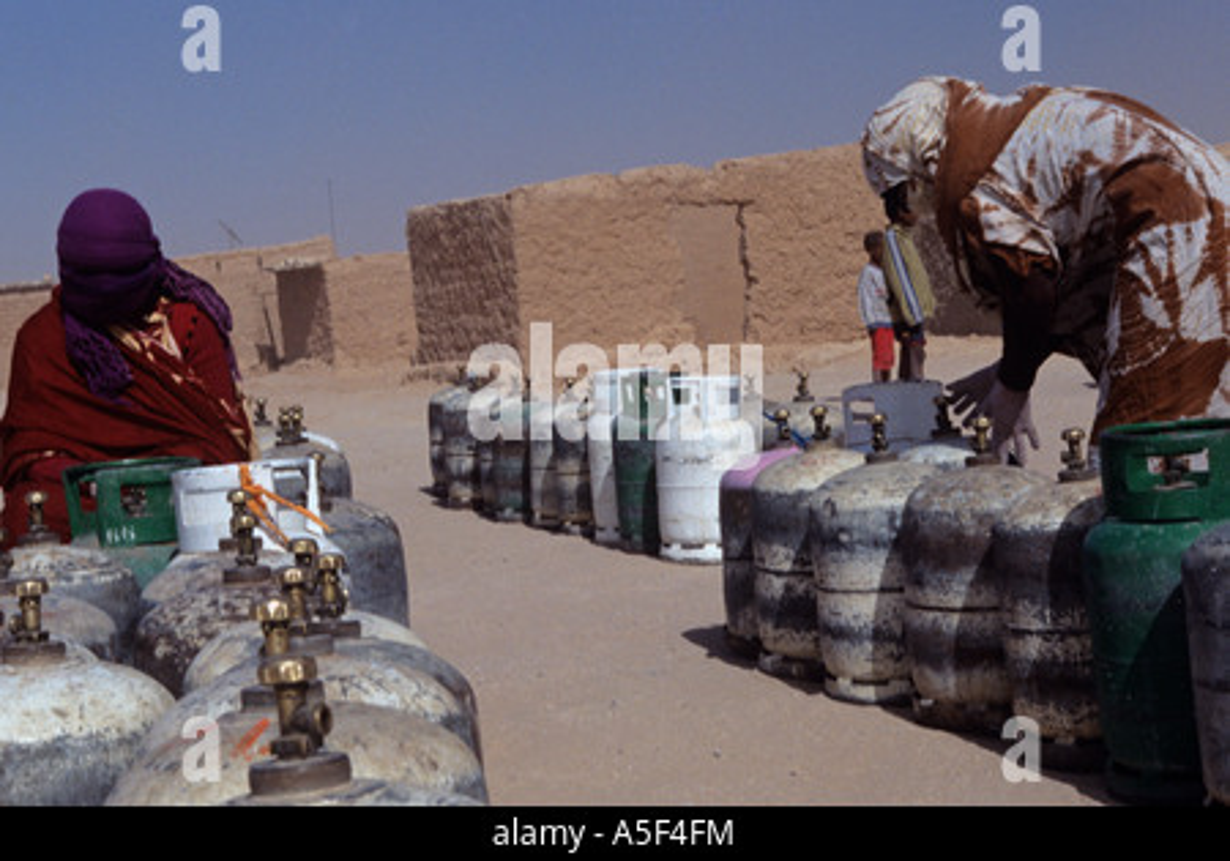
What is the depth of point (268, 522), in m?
4.369
